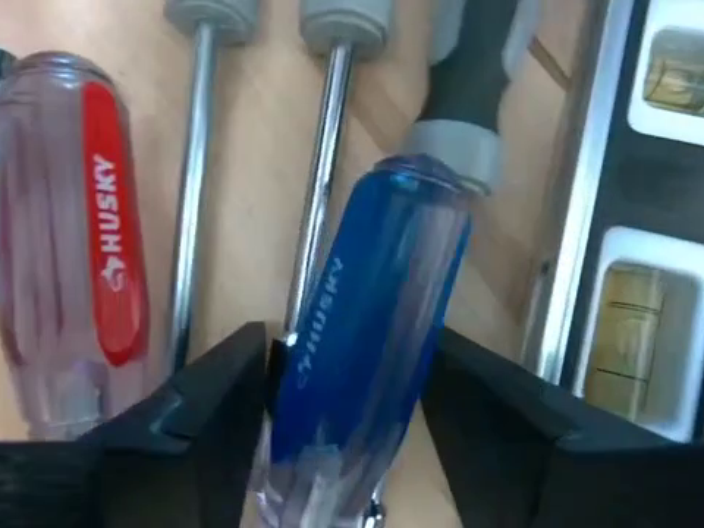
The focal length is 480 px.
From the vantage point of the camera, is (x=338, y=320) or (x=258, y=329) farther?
(x=258, y=329)

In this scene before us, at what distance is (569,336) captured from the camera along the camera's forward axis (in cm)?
8.5

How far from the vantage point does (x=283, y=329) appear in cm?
9.6

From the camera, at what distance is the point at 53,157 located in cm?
8.4

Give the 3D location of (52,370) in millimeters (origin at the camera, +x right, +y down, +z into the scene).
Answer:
(-55, 19, 82)

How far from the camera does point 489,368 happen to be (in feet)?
0.27

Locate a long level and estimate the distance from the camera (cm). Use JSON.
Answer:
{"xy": [660, 220], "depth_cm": 8.6}

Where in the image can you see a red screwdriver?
[82,220]

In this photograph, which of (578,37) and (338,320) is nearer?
(338,320)

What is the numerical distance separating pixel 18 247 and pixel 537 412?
9.2 centimetres

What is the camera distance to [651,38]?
0.09m

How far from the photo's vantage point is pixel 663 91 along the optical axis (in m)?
0.09

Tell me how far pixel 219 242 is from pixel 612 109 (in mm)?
77

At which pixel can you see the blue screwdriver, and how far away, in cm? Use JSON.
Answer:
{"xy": [352, 314], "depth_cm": 7.6}

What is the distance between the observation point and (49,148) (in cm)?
8.4

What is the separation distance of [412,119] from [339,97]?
16 millimetres

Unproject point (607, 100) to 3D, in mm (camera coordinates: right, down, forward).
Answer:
(45, -29, 87)

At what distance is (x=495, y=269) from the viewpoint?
0.324 feet

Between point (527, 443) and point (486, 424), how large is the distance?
1.1cm
